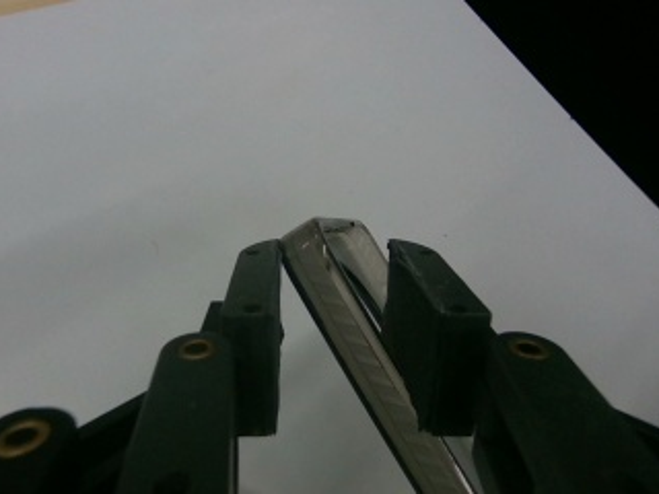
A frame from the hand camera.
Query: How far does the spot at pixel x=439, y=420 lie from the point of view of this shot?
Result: Approx. 3.2 in
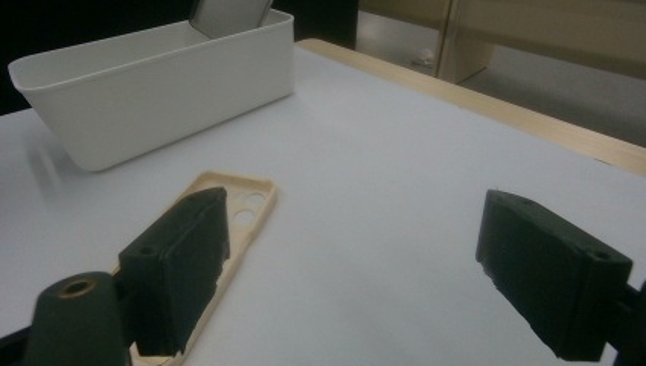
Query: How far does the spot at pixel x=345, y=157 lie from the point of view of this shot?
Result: Approx. 13.3 in
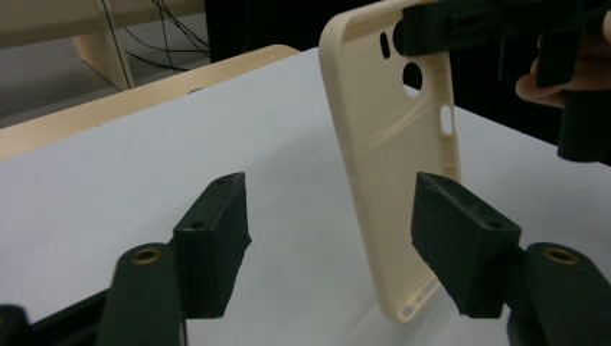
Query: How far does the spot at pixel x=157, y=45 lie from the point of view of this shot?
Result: Approx. 79.3 in
